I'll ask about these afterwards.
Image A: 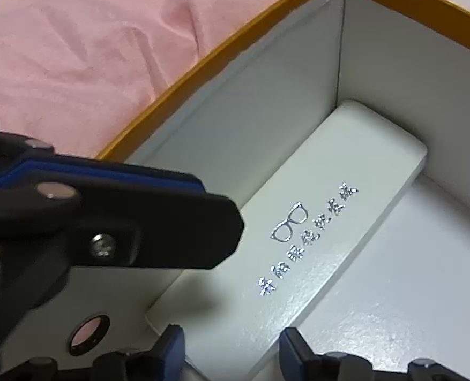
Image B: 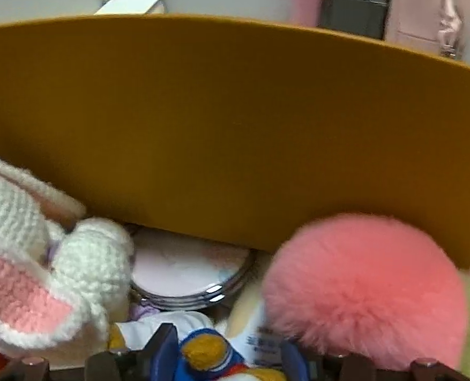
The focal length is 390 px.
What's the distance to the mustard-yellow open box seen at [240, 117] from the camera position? 0.123 metres
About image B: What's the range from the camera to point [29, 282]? 0.128 metres
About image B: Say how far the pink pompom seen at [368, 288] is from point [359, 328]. 0.013 metres
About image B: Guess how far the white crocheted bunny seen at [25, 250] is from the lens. 0.133 metres
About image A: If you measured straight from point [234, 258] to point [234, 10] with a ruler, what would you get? 0.138 metres
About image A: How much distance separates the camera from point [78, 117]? 0.189 metres
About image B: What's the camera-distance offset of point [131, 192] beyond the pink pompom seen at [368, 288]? 0.056 metres
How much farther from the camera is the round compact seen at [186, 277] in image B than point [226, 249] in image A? 0.087 metres
